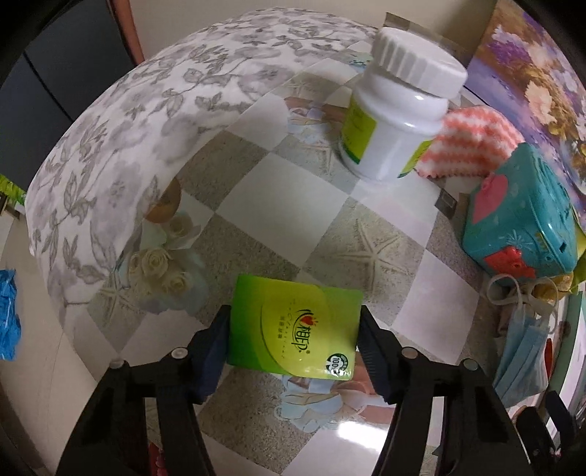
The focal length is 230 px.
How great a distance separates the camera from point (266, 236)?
139 millimetres

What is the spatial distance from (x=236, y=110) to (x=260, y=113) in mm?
25

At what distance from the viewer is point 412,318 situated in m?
0.127

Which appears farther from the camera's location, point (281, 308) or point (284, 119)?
point (284, 119)

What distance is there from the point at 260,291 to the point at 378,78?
12.3cm

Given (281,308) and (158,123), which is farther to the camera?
(158,123)

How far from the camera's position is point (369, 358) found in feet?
0.290

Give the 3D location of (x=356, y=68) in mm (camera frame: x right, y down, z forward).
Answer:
(80, -227, 202)

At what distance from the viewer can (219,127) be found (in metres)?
0.165

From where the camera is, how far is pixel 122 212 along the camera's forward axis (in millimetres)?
142

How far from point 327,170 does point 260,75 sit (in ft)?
0.499

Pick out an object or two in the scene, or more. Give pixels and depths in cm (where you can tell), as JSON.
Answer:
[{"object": "white bottle", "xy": [396, 121], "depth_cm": 9.2}, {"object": "pink zigzag cloth", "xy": [472, 143]}, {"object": "green tissue pack", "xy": [289, 314], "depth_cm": 10.3}]

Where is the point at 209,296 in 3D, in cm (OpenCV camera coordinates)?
(-5.0, 2.7, 12.8)

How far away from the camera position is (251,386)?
0.375 ft

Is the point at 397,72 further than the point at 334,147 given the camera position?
No

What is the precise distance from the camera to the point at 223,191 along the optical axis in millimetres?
147

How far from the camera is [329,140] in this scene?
0.163 metres

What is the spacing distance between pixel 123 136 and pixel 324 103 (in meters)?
0.212
